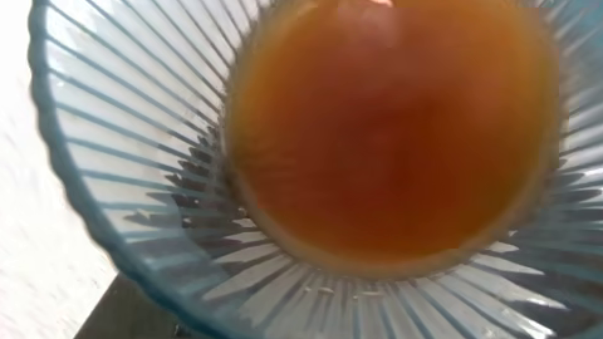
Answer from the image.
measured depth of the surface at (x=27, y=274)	15.4 in
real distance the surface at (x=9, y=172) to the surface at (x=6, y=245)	2.7 in
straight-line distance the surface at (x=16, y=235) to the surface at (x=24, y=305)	2.5 in
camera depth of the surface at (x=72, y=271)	14.5 in
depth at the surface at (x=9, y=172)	16.2 in
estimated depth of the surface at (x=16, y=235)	15.7 in
